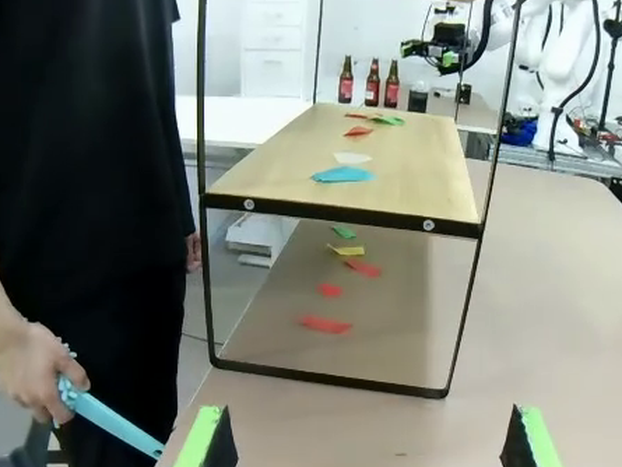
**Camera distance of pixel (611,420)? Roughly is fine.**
around 37 centimeters

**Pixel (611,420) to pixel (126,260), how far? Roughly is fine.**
around 57 centimeters

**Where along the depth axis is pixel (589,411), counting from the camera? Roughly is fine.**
around 38 centimeters

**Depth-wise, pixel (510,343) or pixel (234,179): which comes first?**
pixel (234,179)

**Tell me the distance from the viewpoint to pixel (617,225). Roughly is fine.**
around 79 centimeters

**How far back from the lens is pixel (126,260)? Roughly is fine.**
around 62 centimeters

